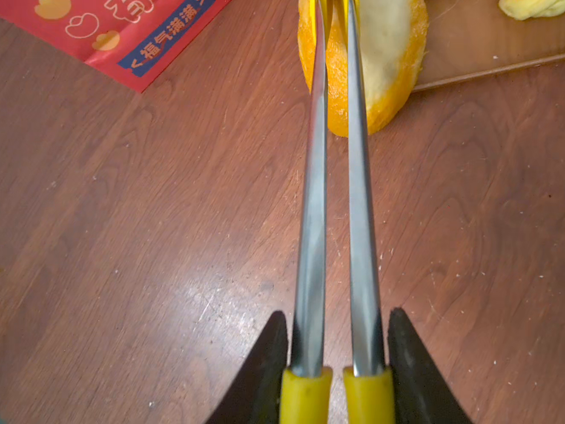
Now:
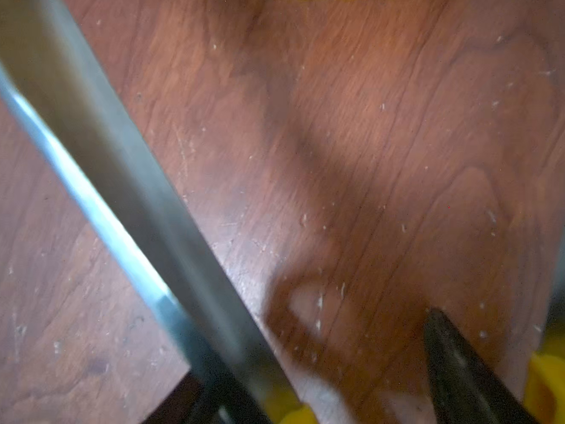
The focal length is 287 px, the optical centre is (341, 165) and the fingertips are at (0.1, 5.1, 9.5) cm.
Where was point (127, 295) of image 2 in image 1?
[286, 250]
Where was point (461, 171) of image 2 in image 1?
[447, 199]
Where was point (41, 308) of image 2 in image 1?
[242, 254]
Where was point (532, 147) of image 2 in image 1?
[478, 190]
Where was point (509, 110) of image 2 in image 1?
[468, 173]
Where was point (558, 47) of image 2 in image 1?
[488, 148]
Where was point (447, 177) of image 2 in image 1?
[441, 201]
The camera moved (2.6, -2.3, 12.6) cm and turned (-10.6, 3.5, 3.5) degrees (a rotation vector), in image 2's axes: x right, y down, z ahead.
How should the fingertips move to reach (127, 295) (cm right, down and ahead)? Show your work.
In image 1: (286, 250)
Lens distortion: small
Without the rotation = (286, 250) rotated by (10.6, -3.5, -3.5) degrees = (274, 199)
Parallax in x = 274 - 127 = 147 px
Pixels from centre = 274 - 341 = -67 px
Depth = (focal length * move right - pixels from centre * move ahead) / parallax = (287 * 2.6 - (-67) * 12.6) / 147 = (746.2 - (-844.2)) / 147 = 1590.4 / 147 = 10.8 cm
Right of the camera: about -8.1 cm
Down from the camera: about 4.6 cm
Offset = (right, down, depth) - fingertips = (-8.1, 4.6, 10.8) - (0.1, 5.1, 9.5) = (-8.2, -0.5, 1.3) cm
Between the fingers? no
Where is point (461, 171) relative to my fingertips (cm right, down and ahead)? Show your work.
In image 1: (447, 199)
Lens distortion: small
Without the rotation = (447, 199) rotated by (10.6, -3.5, -3.5) degrees = (427, 140)
Parallax in x = 427 - 461 = -34 px
Pixels from centre = 427 - 341 = 86 px
Depth = (focal length * move right - pixels from centre * move ahead) / parallax = (287 * 2.6 - 86 * 12.6) / (-34) = (746.2 - 1083.6) / (-34) = -337.4 / (-34) = 9.9 cm
Right of the camera = (x - centre x) * depth / focal length = (461 - 341) * 9.9 / 287 = 4.1 cm
Down from the camera = (y - centre y) * depth / focal length = (171 - 165) * 9.9 / 287 = 0.2 cm
Offset = (right, down, depth) - fingertips = (4.1, 0.2, 9.9) - (0.1, 5.1, 9.5) = (4.0, -4.9, 0.4) cm
Between the fingers? no
